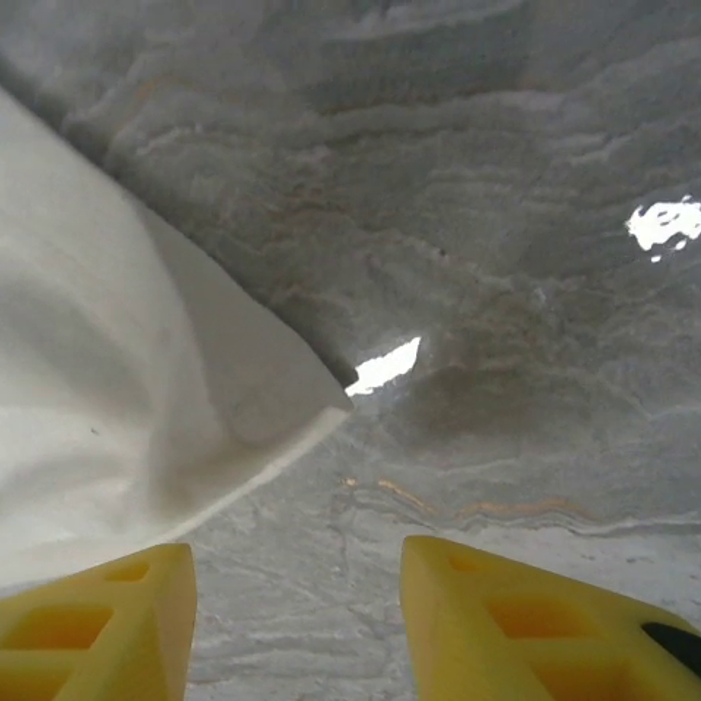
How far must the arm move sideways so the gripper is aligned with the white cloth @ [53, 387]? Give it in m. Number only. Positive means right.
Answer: -0.047
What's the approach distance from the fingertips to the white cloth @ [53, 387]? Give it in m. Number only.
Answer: 0.028
